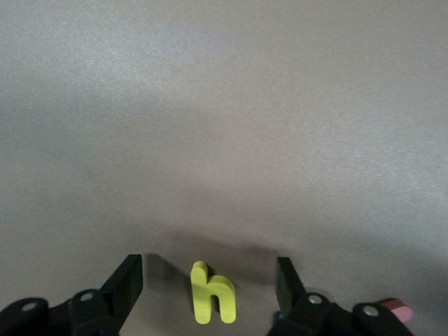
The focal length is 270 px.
Determine the left-right offset of the yellow letter from the fingertips. Tell me briefly.
0.6 cm right to line up with the yellow letter.
